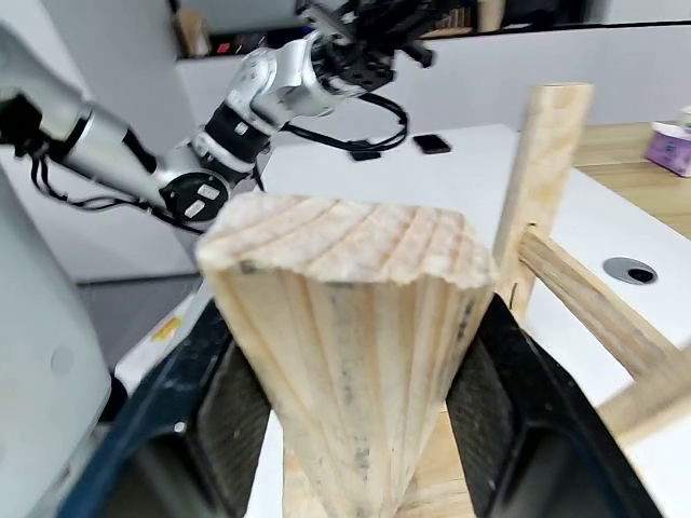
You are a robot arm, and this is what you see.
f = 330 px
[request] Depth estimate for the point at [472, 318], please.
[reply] 6.2 centimeters
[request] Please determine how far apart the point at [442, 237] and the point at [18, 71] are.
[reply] 37.2 centimeters
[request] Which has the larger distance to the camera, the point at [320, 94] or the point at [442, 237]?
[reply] The point at [320, 94]
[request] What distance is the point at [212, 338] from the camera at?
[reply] 6.1 centimeters
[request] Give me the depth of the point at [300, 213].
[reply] 6.6 centimeters
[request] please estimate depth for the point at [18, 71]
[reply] 25.1 centimeters
